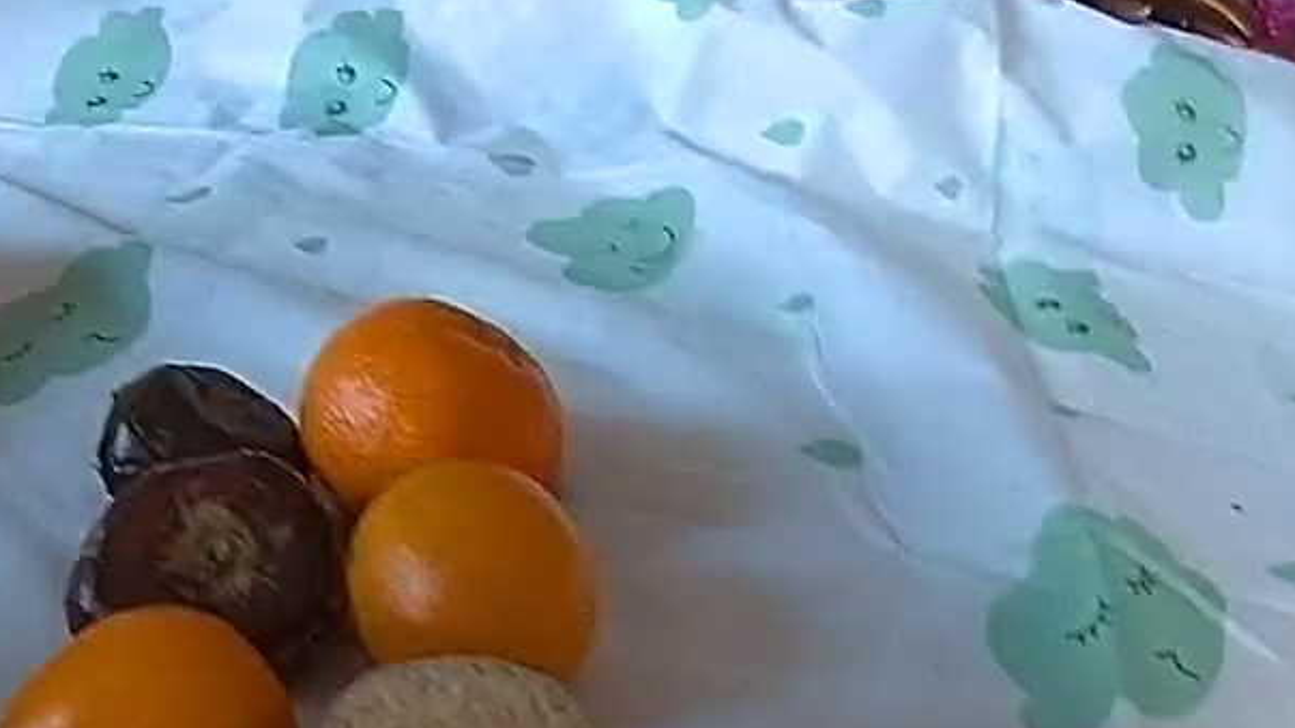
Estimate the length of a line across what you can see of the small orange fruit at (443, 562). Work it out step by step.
Physical span ≈ 3.7 cm
Endpoints: (348, 553), (596, 577)
Apparent span = √((596 − 348)² + (577 − 553)²) = 249 px
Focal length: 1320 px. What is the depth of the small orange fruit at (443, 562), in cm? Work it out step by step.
Distance = focal length × physical span ÷ apparent span = 1320 × 3.7 ÷ 249 = 19.6 cm
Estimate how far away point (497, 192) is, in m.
0.379
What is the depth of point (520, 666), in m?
0.168
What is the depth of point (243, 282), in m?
0.311
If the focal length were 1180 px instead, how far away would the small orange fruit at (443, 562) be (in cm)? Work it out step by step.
Distance = focal length × physical span ÷ apparent span = 1180 × 3.7 ÷ 249 = 17.5 cm
